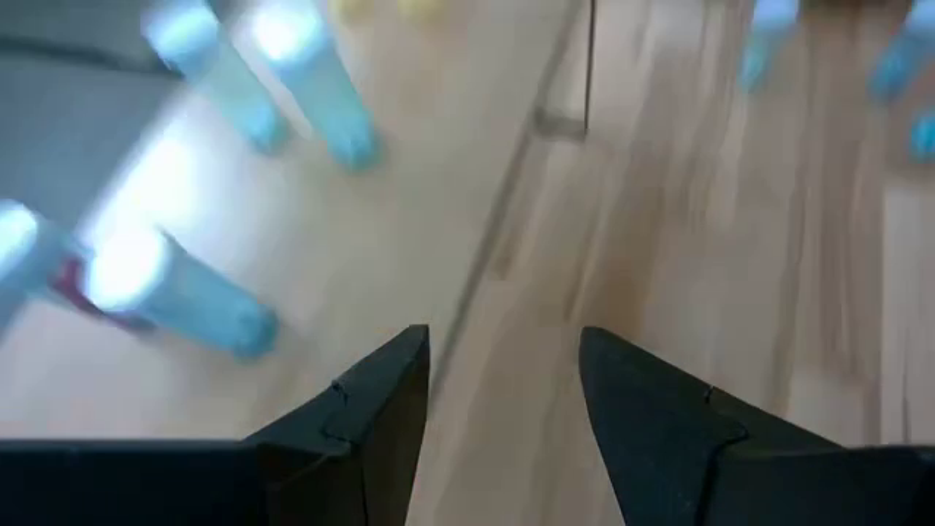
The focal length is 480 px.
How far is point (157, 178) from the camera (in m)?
0.23
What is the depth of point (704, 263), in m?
0.31
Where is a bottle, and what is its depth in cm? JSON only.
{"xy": [294, 37], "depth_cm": 16.4}
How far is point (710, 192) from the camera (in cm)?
33.2
